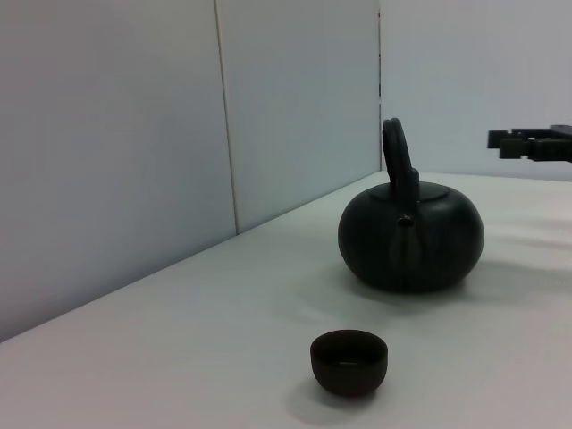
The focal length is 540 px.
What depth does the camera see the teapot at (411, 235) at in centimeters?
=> Looks like 41.9 cm.
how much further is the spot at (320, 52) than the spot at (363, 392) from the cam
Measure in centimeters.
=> 44.9 cm behind.
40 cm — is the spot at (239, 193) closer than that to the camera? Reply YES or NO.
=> NO
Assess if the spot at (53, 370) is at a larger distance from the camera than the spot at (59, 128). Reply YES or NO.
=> NO
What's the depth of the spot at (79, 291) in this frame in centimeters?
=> I'd say 54.1 cm.
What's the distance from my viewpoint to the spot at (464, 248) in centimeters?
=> 47.4 cm from the camera.
